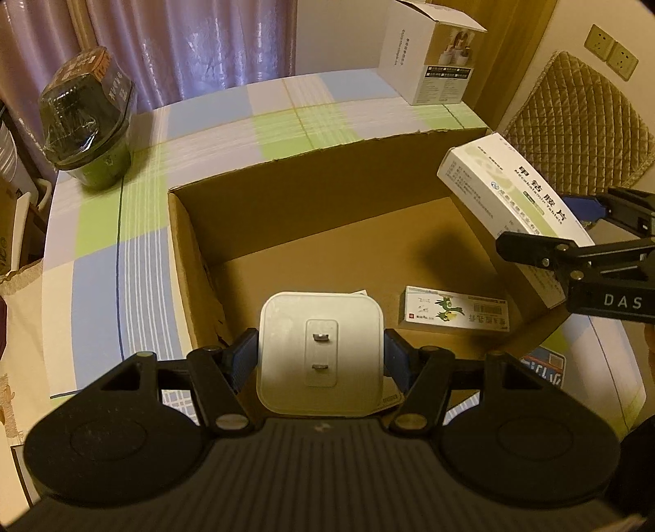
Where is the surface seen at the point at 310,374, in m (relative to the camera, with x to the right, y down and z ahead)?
(-0.007, 0.043, 0.123)

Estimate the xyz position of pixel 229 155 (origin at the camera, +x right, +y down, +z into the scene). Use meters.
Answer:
(-0.126, -0.148, 0.365)

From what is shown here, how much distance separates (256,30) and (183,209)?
0.765 meters

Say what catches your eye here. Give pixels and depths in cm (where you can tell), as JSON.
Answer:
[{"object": "white plug adapter", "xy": [321, 352], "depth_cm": 12.5}, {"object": "open cardboard box", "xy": [286, 188], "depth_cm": 25.0}, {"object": "quilted chair", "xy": [581, 119]}, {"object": "flat colourful packet", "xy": [544, 368]}, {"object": "white product box", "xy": [434, 53], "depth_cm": 36.9}, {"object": "dark wrapped container", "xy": [87, 123], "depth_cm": 22.9}]

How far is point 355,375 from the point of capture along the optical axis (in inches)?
4.84

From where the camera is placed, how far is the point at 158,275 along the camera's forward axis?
11.54 inches

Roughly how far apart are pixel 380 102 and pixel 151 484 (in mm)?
542

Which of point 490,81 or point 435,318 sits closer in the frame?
point 435,318

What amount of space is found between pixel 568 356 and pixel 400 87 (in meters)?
0.497

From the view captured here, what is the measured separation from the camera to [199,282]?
0.203 meters

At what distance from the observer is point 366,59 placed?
61.6 cm

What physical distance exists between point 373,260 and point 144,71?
725mm

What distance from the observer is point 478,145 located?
192mm

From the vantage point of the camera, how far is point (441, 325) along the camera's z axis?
27.6 centimetres

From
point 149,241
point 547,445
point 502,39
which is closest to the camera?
point 547,445

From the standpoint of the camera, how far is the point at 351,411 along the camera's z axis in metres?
0.121

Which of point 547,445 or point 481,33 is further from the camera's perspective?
point 481,33

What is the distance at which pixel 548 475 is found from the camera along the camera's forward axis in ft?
0.122
